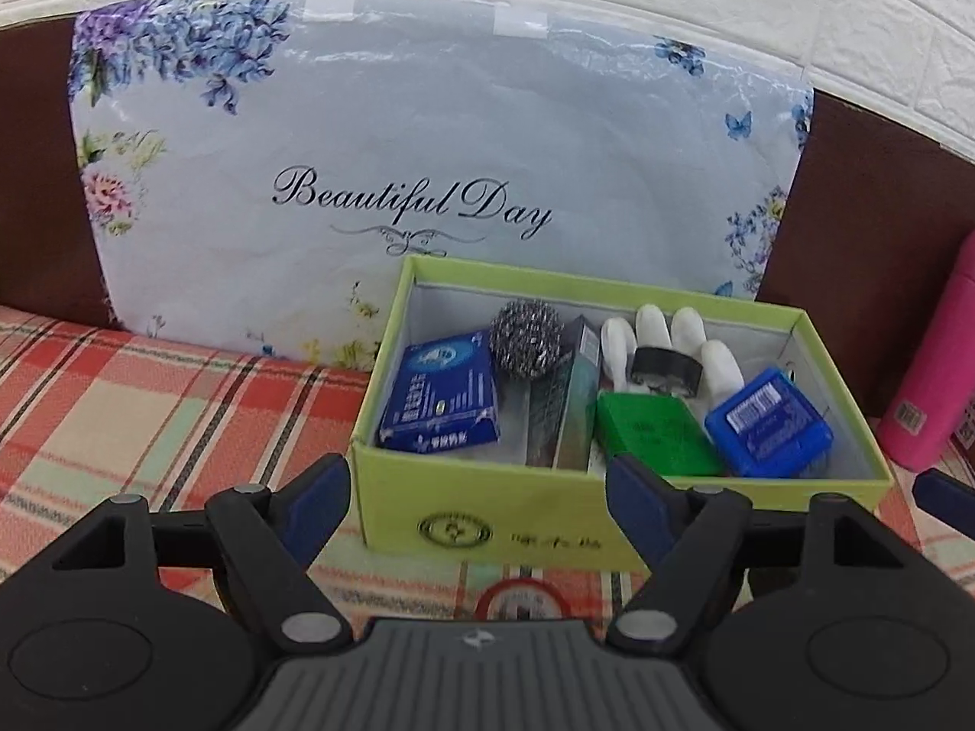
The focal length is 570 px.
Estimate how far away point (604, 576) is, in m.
0.287
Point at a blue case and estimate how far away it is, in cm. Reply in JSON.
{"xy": [769, 421], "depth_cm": 27.1}
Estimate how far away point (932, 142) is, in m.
0.295
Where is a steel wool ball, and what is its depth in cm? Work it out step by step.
Location: (524, 337)
Edges: (525, 300), (527, 380)
Span in the image = sqrt((527 - 525)^2 + (380 - 300)^2) = 80 px
Physical span: about 4.6 cm
Distance from the camera = focal length * physical span / span in the image = 570 * 4.6 / 80 = 32.8 cm
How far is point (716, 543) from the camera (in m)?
0.079
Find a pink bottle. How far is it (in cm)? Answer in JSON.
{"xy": [955, 349], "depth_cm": 32.1}
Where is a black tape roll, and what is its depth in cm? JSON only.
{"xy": [664, 370], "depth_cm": 34.1}
